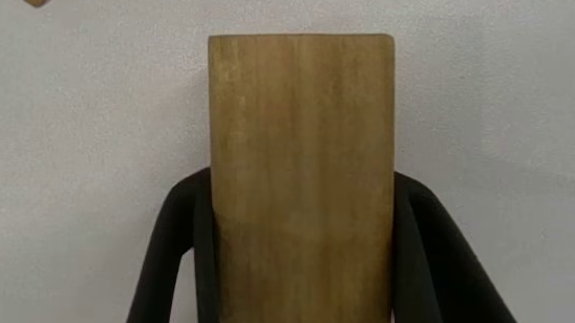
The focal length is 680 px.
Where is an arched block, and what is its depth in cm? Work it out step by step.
Pixel: (301, 151)
Edges: (213, 218), (392, 218)
Size in the image = 392 - 213 = 179 px
Actual size ≈ 2.8 cm
Distance from the camera = focal length · actual size / size in the image = 680 · 2.8 / 179 = 10.6 cm
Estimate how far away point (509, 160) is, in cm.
13.3
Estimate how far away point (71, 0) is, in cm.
13.5
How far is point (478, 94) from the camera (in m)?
0.132
